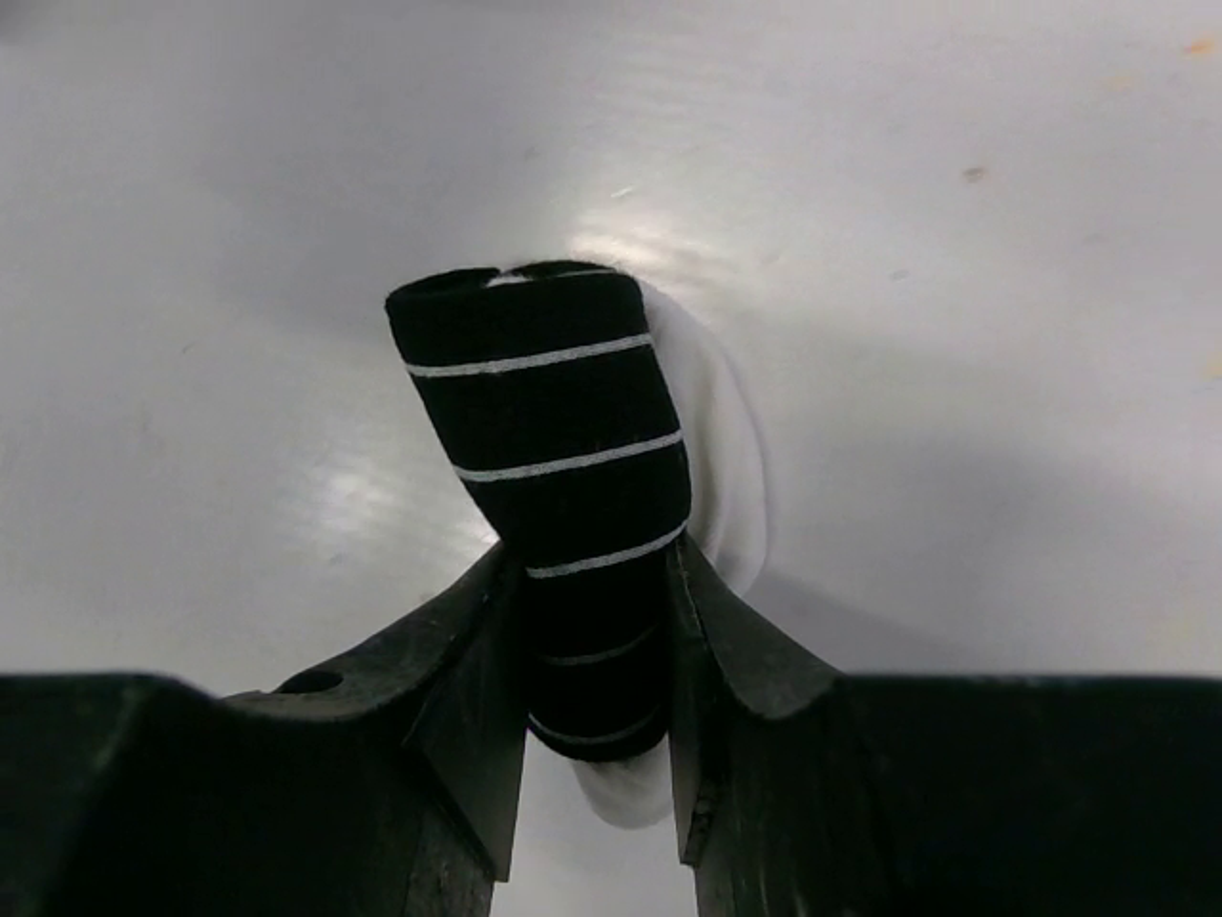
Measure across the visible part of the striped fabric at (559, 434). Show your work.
Actual span ≈ 8.2 cm
Edge pixels: (503, 273), (663, 729)
Apparent span = sqrt((663 - 503)^2 + (729 - 273)^2) = 483 px
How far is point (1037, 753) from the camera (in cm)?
3.2
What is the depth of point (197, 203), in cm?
16.7
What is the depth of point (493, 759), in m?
0.09
